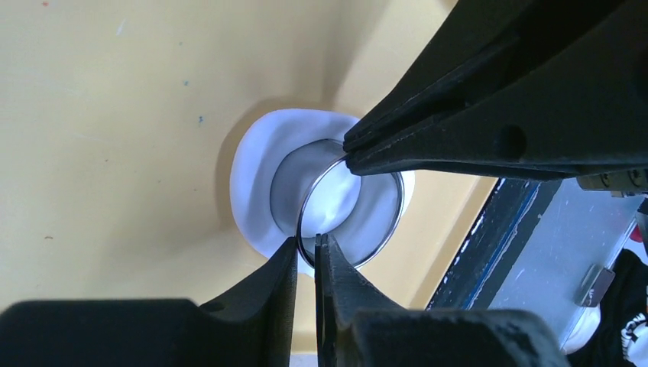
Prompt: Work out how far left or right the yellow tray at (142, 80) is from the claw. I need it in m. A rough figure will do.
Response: 0.06 m left.

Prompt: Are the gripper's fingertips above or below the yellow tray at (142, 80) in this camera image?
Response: Below.

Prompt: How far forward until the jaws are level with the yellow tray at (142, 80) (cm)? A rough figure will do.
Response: ~2 cm.

